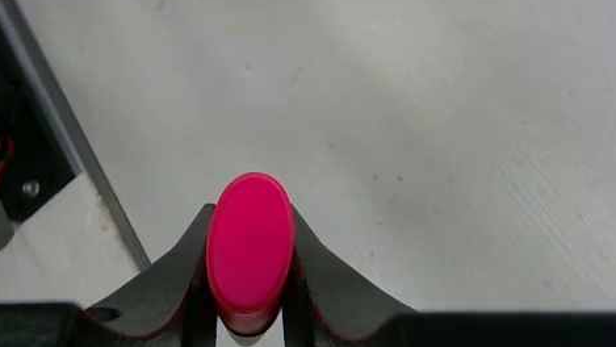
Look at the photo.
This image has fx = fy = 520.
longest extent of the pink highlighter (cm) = 3.0
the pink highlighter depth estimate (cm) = 9.7
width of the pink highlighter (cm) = 1.6
